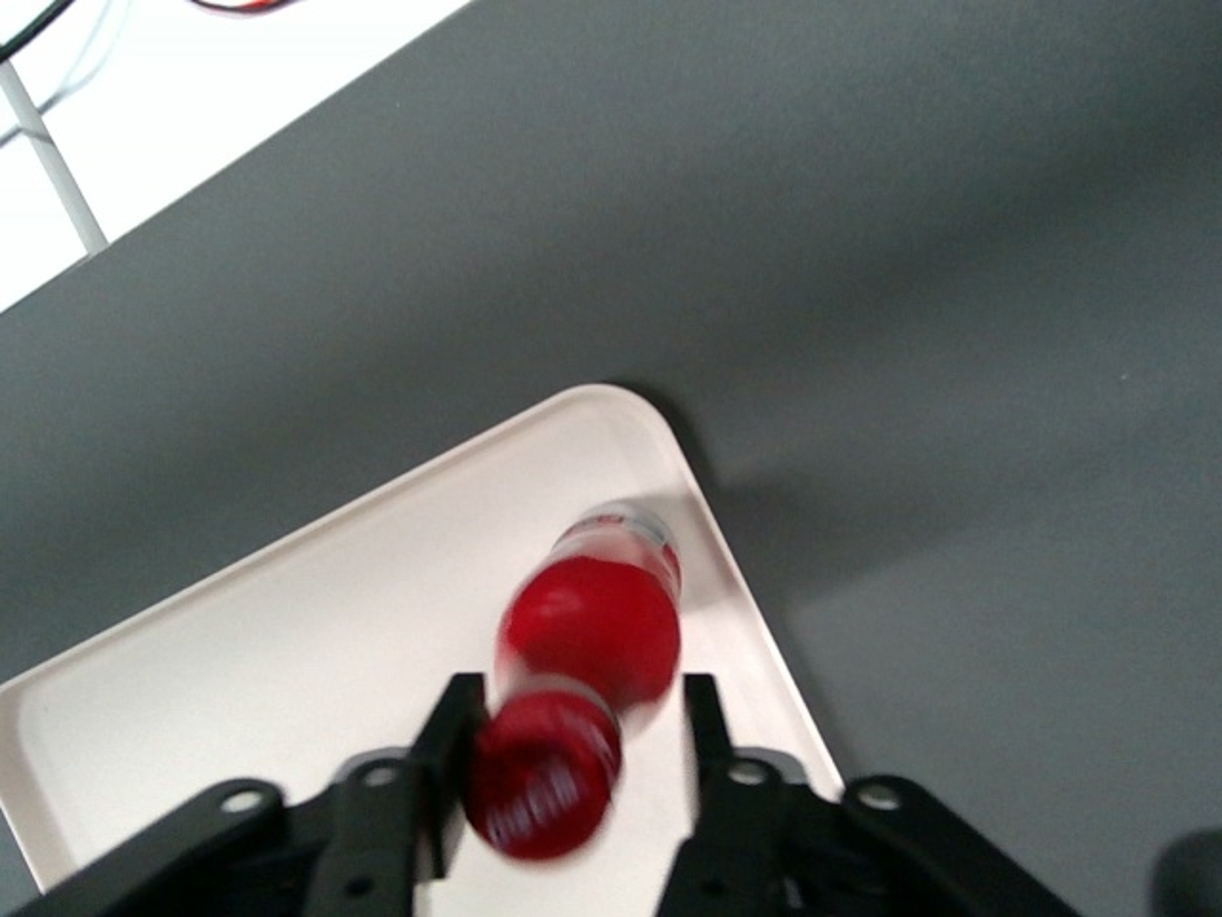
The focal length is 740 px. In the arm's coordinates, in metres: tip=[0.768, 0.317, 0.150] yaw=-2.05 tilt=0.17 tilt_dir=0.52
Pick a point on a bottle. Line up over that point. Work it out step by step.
Bottle: at (587, 639)
Going straight down, the gripper lands at: (573, 712)
Offset right in the picture: about 0.002 m
Offset up in the picture: about 0.015 m
Picture right, in the arm's axes = (cos(yaw), sin(yaw)) = (cos(-2.05), sin(-2.05)) = (-0.461, -0.887)
Picture up, in the arm's axes = (-sin(yaw), cos(yaw)) = (0.887, -0.461)
Move = offset right * picture right + offset up * picture up = 0.002 * (-0.461, -0.887) + 0.015 * (0.887, -0.461) = (0.012, -0.009) m
Goal = tip + move = (0.768, 0.317) + (0.012, -0.009) = (0.780, 0.308) m
Length of the move = sqrt(0.012^2 + (-0.009)^2) = 0.015 m
Lined up already (within 0.02 m)? 0.015 < 0.02, so yes
